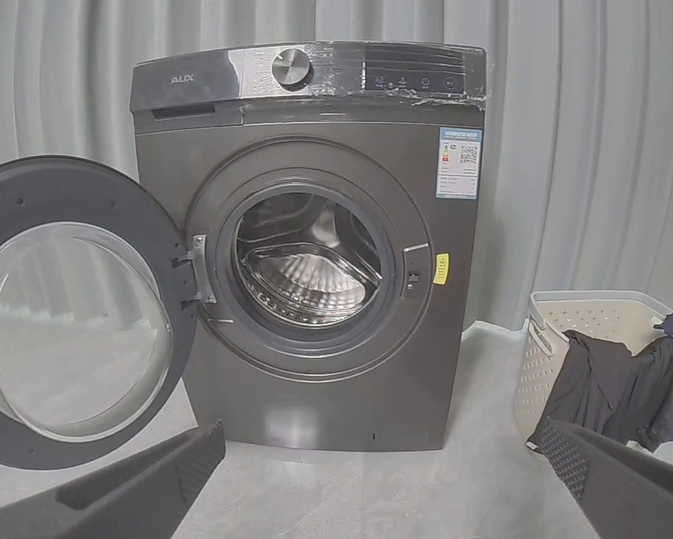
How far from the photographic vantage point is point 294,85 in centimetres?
46.1

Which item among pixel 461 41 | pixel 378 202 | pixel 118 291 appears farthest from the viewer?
pixel 118 291

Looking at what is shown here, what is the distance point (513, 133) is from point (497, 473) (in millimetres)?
1003

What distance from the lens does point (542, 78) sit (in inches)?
33.37

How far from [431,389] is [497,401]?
0.372 m

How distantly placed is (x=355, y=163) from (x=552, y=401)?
1.933 ft

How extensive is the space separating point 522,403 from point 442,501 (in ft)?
1.052

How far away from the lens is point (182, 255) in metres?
0.546

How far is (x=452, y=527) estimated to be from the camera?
54.6 cm

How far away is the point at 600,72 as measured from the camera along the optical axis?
80.0 cm

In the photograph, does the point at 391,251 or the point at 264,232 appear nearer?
the point at 391,251

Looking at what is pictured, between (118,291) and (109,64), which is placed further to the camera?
(118,291)

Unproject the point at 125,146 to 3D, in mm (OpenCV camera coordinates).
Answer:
(-736, -413, 1034)

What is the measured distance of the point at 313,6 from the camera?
2.873 feet

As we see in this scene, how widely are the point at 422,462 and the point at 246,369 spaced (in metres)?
0.453

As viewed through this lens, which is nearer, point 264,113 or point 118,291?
point 264,113

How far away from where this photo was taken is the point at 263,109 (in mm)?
483

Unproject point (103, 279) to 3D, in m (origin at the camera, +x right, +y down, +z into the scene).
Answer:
(-0.922, 0.045, 1.202)

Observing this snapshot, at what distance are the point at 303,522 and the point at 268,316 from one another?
428mm

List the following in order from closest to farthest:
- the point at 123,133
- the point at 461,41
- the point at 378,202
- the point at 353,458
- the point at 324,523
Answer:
the point at 378,202
the point at 324,523
the point at 353,458
the point at 461,41
the point at 123,133

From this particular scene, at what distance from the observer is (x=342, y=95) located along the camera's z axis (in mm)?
459

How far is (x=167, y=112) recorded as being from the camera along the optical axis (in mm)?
503

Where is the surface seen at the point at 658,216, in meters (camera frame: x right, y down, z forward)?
(1.237, -0.198, 0.945)
